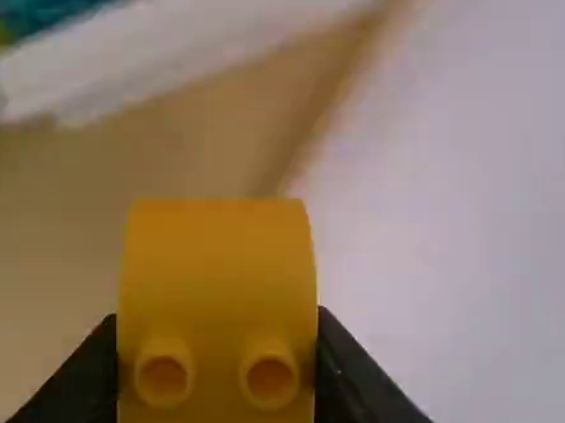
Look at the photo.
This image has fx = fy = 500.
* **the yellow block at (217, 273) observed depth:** 81 mm
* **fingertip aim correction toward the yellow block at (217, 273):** 0 mm to the left, then 20 mm up
